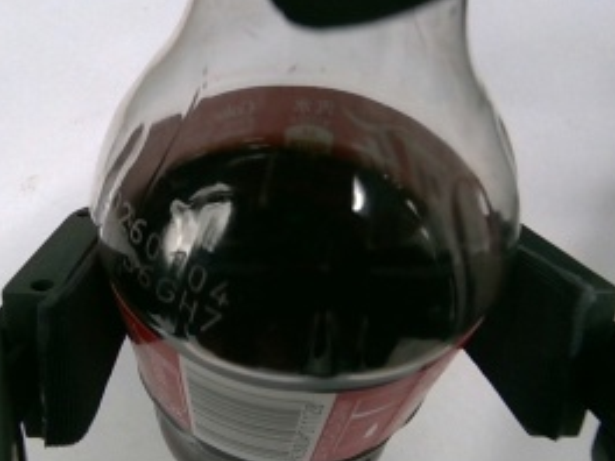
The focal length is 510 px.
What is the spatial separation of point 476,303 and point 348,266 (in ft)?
0.072

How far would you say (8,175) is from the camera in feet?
0.787

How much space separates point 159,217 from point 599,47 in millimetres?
382

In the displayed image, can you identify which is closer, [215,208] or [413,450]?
[215,208]

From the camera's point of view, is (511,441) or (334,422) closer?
(334,422)

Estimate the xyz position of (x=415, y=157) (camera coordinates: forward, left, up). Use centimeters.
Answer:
(7.3, -1.5, 1.0)

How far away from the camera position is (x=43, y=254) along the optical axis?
0.264ft

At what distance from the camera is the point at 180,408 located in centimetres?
8.3

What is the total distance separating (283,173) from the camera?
68mm

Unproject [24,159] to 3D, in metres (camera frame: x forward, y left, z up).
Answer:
(0.247, 0.147, 0.037)

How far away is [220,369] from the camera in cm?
6.8

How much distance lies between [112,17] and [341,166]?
32.1 cm

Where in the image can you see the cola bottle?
[304, 289]

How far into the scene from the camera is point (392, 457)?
0.188 metres

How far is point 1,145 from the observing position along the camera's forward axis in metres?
0.250

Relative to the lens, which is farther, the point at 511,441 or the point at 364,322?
the point at 511,441

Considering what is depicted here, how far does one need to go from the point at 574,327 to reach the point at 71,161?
0.240m

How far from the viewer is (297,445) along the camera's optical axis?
8.2 centimetres
